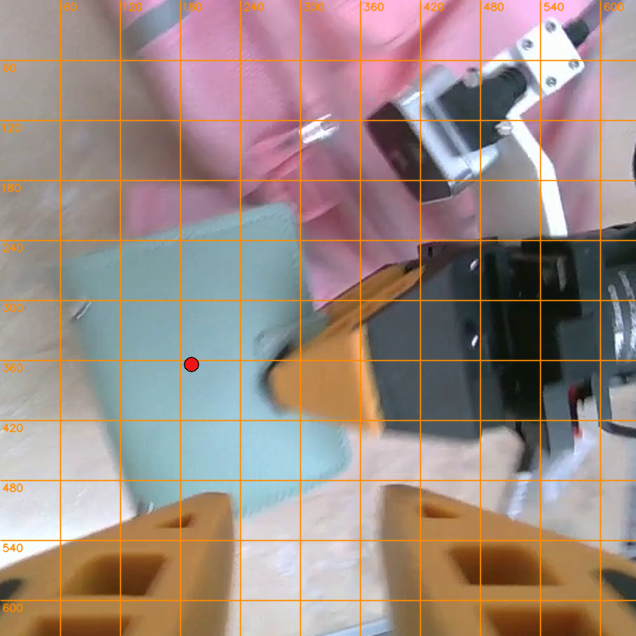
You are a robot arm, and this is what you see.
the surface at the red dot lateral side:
left
